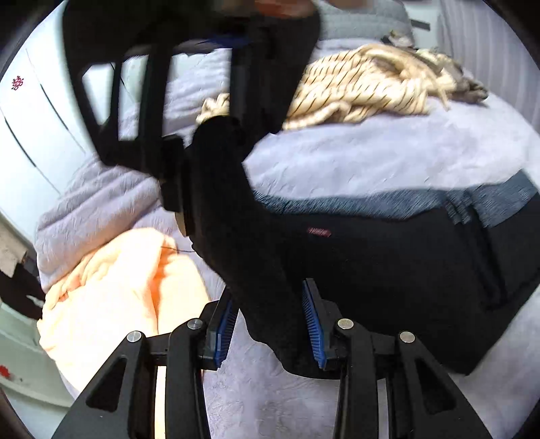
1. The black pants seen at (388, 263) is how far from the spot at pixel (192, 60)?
79.0 in
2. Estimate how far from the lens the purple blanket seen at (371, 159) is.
11.1 in
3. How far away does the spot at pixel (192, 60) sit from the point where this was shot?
49.3 in
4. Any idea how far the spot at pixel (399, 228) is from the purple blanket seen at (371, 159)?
5.6 in
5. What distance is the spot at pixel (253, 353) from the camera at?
7.1 in
